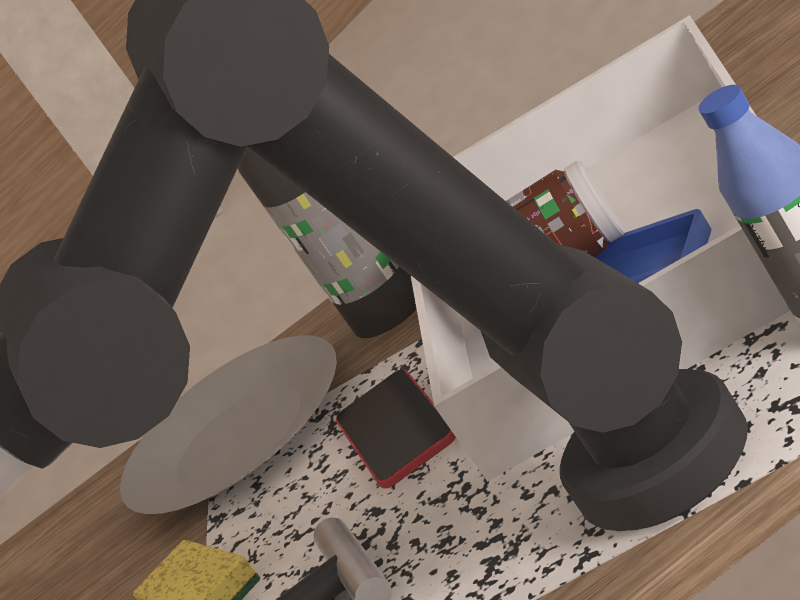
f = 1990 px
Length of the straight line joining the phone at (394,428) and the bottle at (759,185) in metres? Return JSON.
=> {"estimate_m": 0.41}
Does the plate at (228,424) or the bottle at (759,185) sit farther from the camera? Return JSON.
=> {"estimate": "plate"}
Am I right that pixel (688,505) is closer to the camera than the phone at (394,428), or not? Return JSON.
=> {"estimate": true}
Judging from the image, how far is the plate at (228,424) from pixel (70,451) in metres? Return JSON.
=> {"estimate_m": 2.40}
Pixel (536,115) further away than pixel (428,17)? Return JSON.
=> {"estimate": false}
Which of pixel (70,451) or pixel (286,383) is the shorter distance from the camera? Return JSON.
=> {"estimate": "pixel (286,383)"}
